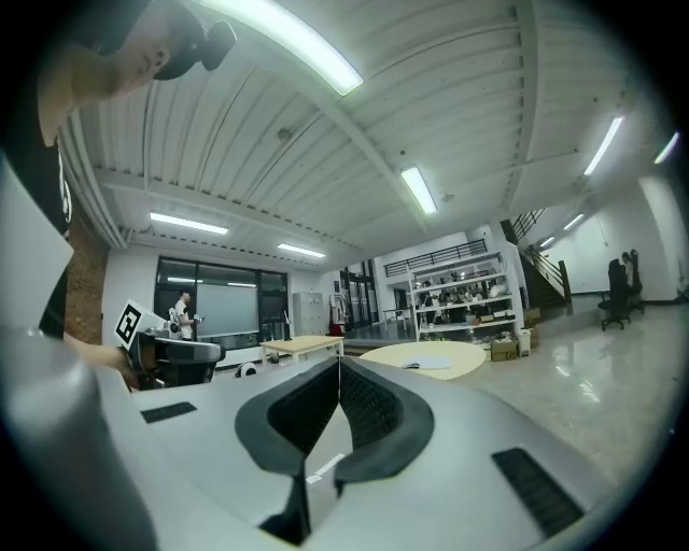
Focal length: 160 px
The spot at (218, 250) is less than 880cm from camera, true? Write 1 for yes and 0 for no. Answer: 1
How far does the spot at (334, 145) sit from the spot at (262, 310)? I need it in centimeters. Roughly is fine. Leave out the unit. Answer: 442
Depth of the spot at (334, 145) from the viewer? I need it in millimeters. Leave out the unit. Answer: 1521
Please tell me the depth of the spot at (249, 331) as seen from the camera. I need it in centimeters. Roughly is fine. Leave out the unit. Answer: 407
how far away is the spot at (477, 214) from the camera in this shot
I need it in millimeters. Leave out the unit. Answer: 2892
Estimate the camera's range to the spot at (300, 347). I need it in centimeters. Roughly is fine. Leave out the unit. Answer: 207
